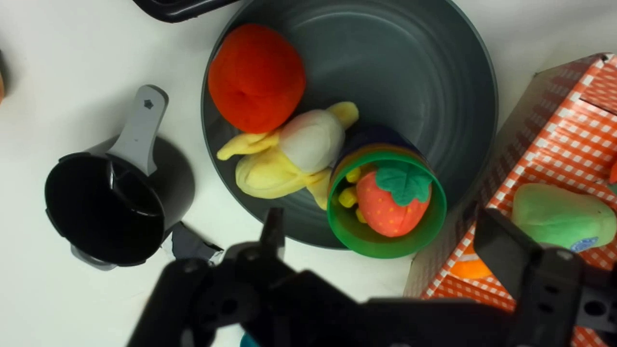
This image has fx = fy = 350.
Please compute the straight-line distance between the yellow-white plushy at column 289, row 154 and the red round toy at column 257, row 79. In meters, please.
Just about 0.063 m.
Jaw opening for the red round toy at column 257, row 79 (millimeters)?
Something like 71 mm.
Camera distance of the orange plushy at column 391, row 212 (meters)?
Somewhere near 0.227 m.
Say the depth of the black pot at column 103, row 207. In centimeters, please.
37.7 cm or so.
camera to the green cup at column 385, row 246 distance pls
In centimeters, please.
Estimated at 25.7 cm.
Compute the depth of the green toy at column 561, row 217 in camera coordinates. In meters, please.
0.282 m or so.
